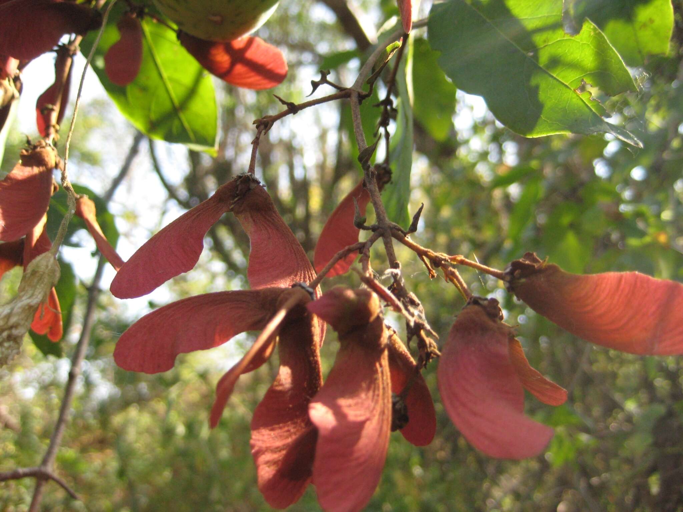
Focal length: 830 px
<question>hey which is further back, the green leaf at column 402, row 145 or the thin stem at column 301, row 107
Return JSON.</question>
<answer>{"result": "green leaf"}</answer>
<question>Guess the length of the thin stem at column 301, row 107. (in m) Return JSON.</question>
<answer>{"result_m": 0.023}</answer>
